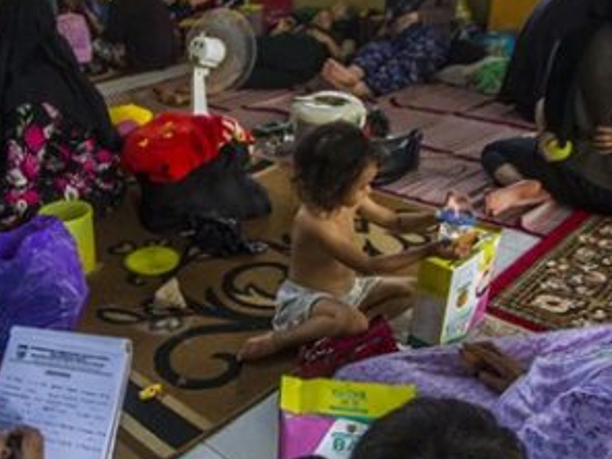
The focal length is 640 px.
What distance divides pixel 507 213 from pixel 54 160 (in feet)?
6.48

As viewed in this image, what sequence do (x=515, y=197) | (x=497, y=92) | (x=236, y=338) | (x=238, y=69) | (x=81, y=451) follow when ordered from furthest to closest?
(x=497, y=92) > (x=238, y=69) > (x=515, y=197) > (x=236, y=338) > (x=81, y=451)

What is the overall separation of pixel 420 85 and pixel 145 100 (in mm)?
1988

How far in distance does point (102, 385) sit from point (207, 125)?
1.82 meters

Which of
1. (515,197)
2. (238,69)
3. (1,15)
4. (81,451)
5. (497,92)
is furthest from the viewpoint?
(497,92)

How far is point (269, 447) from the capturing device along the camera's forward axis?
1676 mm

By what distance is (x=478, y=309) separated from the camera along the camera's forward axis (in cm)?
218

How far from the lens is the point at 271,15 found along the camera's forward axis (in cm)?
585

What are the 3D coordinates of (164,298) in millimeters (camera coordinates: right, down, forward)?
(-515, 251, 2221)

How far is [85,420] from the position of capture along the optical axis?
116 centimetres

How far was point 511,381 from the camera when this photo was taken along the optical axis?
4.68 feet

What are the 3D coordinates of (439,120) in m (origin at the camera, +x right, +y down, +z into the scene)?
(0.77, -0.64, 4.18)

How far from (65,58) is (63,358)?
178 cm

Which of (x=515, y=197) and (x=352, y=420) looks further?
(x=515, y=197)

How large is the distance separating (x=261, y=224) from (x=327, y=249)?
954mm

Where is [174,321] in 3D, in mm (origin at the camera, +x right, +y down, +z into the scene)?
(-467, 325, 2169)

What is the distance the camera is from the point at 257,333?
2.14 meters

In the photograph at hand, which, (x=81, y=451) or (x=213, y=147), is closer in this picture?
(x=81, y=451)

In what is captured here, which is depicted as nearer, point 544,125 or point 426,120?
point 544,125

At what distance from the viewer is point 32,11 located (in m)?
2.52

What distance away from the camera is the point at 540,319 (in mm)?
2266

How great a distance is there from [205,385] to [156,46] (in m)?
3.89

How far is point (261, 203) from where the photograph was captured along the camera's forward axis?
9.48 feet
